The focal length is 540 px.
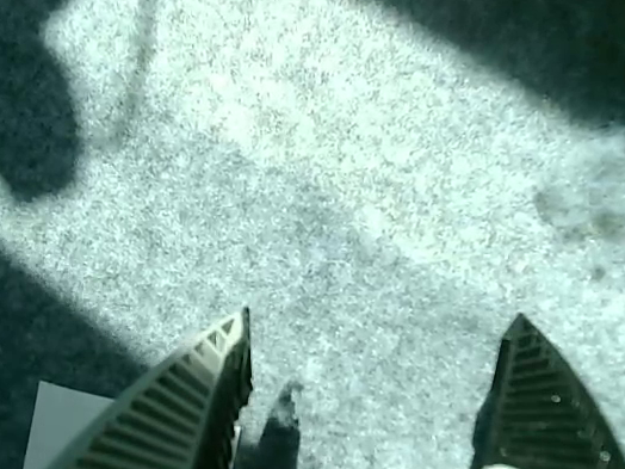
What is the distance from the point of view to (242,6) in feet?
0.561

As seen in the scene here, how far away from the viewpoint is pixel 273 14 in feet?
0.556

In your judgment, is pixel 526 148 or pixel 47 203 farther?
pixel 47 203

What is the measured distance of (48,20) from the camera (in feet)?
0.592

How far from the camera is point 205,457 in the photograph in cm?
8.6

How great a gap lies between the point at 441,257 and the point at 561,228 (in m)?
0.033

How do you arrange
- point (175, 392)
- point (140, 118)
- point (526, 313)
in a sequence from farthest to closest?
1. point (140, 118)
2. point (526, 313)
3. point (175, 392)

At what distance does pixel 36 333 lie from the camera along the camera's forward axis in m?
0.172

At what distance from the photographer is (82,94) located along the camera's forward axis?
0.579 ft

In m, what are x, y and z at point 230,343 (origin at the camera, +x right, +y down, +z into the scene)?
(-0.017, 0.023, 0.113)

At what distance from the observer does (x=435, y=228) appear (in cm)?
15.6

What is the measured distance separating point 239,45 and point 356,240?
71 mm

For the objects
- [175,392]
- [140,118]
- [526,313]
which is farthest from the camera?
[140,118]

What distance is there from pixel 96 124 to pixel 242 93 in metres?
0.049

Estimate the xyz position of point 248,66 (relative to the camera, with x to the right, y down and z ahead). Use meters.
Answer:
(-0.020, -0.052, 0.169)

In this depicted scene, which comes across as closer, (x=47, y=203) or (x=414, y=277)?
(x=414, y=277)

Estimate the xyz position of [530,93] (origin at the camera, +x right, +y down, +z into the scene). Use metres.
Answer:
(0.062, -0.040, 0.156)

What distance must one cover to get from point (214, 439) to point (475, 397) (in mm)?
86

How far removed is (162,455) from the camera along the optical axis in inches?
3.22

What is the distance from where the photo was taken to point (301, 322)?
6.25 inches

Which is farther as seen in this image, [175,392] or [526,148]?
[526,148]

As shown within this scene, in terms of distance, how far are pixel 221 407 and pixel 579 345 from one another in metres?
0.102

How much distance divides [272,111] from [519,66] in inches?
2.87
